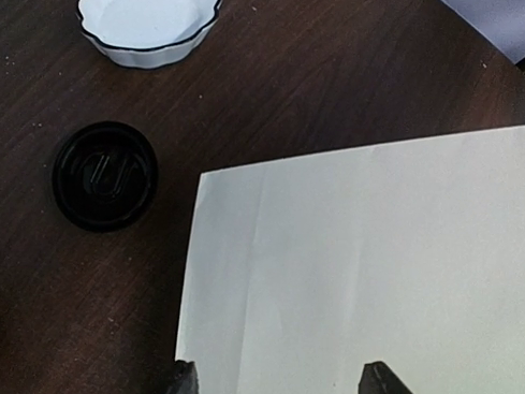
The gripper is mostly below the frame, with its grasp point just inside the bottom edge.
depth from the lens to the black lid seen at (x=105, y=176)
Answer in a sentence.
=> The camera is separated from the black lid seen at (x=105, y=176) by 27.3 centimetres.
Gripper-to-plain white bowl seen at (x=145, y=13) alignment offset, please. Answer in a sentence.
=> The sideways and vertical offset from the gripper's axis to the plain white bowl seen at (x=145, y=13) is 13.8 centimetres to the left and 12.2 centimetres up.
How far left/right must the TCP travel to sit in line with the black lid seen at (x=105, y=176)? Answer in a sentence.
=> Relative to the jaws, the side-to-side position of the black lid seen at (x=105, y=176) is 14.2 centimetres to the left.
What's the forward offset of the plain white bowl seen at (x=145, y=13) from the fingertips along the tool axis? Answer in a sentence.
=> Looking down the gripper's axis, the fingertips are behind the plain white bowl seen at (x=145, y=13) by 30.7 centimetres.
